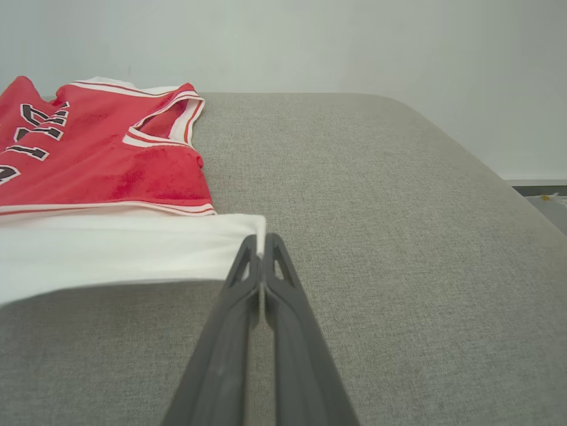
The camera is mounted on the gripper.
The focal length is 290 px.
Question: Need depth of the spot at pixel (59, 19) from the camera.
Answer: 50.7 cm

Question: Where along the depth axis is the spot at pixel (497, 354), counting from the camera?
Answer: 15.4 cm

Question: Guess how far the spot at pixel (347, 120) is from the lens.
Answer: 36.7 cm

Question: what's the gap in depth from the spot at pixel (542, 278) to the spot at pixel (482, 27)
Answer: 41.9 cm

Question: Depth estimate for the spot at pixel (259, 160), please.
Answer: 27.0 cm

